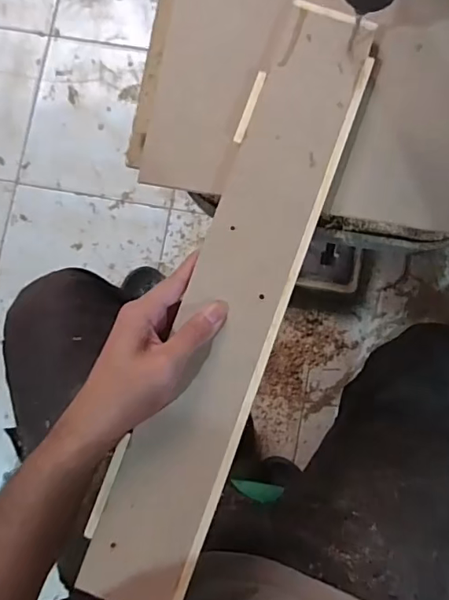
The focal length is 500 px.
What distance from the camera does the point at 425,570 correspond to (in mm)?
466

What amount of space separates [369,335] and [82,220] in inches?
22.38

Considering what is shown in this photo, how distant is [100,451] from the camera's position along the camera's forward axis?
0.34 meters

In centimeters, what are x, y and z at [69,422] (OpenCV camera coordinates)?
(-10.1, 7.9, 32.9)

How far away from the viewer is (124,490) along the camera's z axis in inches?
13.90

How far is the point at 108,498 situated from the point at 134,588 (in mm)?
62

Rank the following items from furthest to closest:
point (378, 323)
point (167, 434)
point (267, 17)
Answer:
point (378, 323), point (267, 17), point (167, 434)

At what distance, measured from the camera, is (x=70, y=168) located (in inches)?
37.27

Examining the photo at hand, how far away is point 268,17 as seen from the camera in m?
0.39

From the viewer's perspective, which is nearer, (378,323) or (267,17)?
(267,17)

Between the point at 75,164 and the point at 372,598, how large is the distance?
2.721 ft

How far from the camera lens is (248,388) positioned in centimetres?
35.2

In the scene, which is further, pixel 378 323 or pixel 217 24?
pixel 378 323

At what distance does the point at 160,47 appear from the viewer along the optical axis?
1.295 ft

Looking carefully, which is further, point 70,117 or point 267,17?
point 70,117

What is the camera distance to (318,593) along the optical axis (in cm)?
44.2

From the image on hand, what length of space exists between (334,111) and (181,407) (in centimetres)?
24.3

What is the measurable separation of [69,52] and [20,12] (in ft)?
0.44

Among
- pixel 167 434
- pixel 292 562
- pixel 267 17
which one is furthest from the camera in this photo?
pixel 292 562

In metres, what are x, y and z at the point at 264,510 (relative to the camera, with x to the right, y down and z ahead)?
(0.040, 0.207, 0.496)

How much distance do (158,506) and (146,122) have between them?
0.29 m

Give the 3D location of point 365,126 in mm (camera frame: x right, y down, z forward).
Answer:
(109, -134, 380)

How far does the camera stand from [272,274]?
35.9 cm
